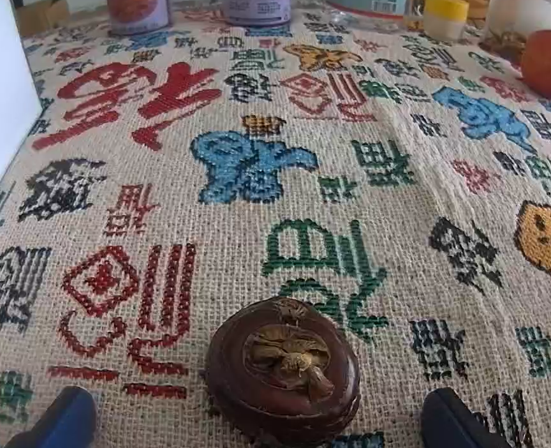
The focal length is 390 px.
Question: Depth to the spot at pixel (233,430), please.
Answer: 10.2 centimeters

Question: From where this photo was taken, how far away is the dark brown mangosteen located at (283,369)?
Answer: 9.5 centimeters

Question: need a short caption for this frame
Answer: Mangosteen on a patterned tablecloth

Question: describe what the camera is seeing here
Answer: A dark brown mangosteen sits between dark gripper tips on a beige cloth woven with colorful characters and animal figures, with a few containers and a red round object toward the back.

Question: What distance separates the spot at pixel (139,403) from the camera?
Answer: 10.6 centimeters

Question: Tell me how far into the scene the spot at pixel (461,99) sits, measured from the camera.
Answer: 25.6 centimeters

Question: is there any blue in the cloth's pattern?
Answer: Yes, some of the woven figures and characters are blue.

